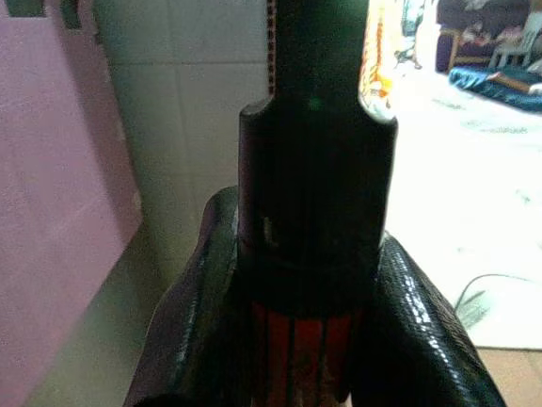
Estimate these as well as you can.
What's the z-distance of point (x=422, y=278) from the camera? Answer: approximately 6.4 cm
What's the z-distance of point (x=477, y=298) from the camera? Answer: approximately 120.0 cm
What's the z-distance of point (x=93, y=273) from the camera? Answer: approximately 56.6 cm
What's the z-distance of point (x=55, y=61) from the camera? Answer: approximately 49.0 cm
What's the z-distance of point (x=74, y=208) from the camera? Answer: approximately 52.2 cm
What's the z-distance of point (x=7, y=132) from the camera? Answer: approximately 40.5 cm
